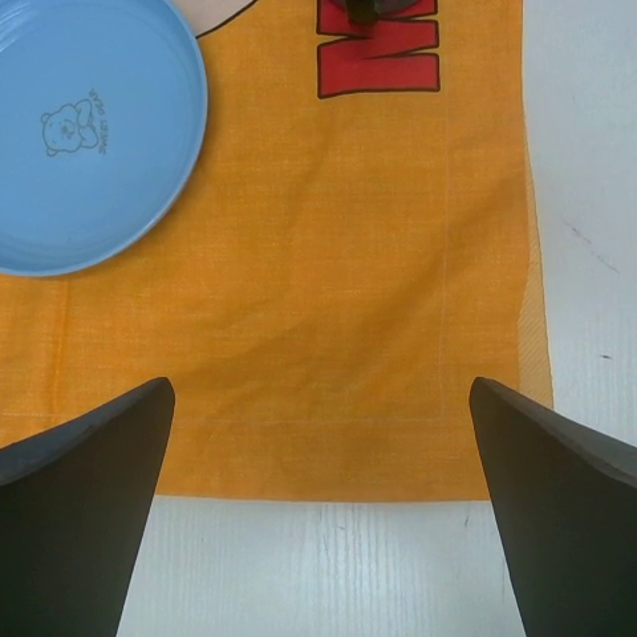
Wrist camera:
left or right of the jaws: the plate seen at (52,133)
Not visible? Then just say n/a.
=> Left
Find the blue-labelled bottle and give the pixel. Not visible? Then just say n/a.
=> n/a
